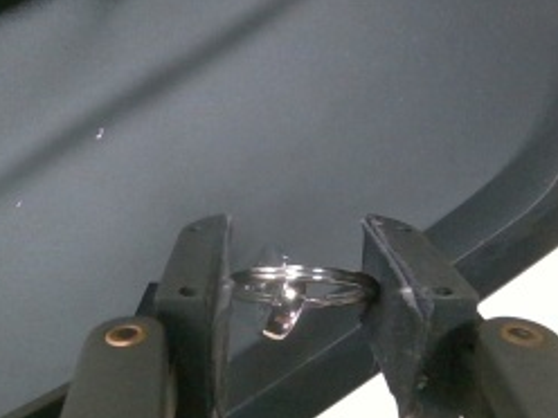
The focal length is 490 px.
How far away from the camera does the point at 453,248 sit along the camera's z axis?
0.176m

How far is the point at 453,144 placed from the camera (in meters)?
0.174

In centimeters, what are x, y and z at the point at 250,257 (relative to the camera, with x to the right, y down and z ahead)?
(-1.0, 1.6, 16.1)

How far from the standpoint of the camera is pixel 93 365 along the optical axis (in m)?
0.062

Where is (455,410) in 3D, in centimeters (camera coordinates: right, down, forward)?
(2.9, 3.3, 8.1)

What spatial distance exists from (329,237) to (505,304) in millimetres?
72

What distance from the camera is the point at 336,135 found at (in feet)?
0.543

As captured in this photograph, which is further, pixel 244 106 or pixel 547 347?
pixel 244 106

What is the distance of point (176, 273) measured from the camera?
8.3 cm

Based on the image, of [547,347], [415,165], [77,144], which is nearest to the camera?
[547,347]

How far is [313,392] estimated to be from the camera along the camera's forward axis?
152mm

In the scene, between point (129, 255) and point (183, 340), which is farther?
point (129, 255)

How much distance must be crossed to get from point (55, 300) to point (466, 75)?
0.157 metres

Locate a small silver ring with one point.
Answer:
(302, 288)

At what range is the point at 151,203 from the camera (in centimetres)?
15.4

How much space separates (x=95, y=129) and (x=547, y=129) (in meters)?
0.157

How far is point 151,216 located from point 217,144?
0.031 meters

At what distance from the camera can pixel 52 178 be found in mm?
148
